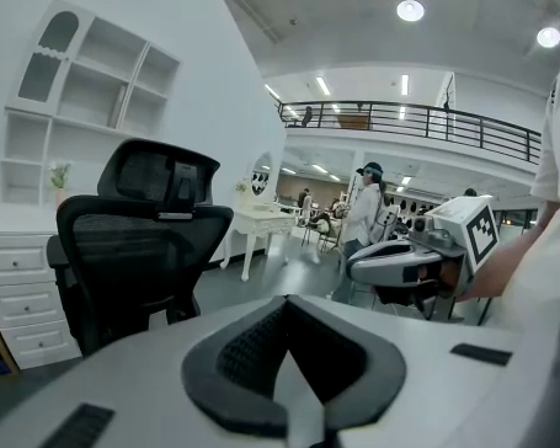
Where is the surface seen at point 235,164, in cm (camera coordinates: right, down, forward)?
(-50.5, -66.8, 198.6)

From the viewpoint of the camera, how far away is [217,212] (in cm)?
59.5

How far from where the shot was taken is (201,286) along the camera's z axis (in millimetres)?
1835

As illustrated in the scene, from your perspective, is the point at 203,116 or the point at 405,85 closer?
the point at 203,116

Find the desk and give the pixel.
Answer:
(10,254)

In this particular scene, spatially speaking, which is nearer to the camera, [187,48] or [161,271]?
[161,271]

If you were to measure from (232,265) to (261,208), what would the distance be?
0.891 m

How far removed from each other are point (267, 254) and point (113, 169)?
3.082 metres

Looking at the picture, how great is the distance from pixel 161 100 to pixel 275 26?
584.1cm

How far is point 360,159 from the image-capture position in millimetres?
4021

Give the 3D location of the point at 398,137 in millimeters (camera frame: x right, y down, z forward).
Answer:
(2709, -1911, 3487)

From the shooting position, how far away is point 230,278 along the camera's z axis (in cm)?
216.8

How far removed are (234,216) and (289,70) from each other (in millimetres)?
6070

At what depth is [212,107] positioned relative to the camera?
1.444 m

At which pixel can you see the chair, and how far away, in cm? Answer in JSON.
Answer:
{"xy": [138, 241], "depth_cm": 42.5}

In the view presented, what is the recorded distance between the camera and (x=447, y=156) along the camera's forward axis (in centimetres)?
304.8

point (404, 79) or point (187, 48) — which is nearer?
point (187, 48)

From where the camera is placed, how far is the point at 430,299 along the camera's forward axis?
0.185 m

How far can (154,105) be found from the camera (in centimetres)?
107.3
